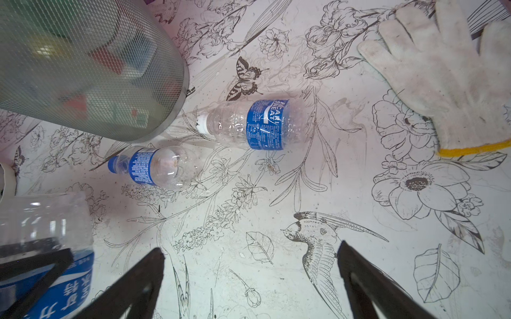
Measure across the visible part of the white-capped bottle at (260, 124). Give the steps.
True span ~ 16.7 cm
Endpoints: (196, 127), (305, 123)
Apparent span = sqrt((305 - 196)**2 + (127 - 123)**2) = 109 px
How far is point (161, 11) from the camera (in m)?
0.428
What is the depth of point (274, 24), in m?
0.329
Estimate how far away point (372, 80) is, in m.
0.259
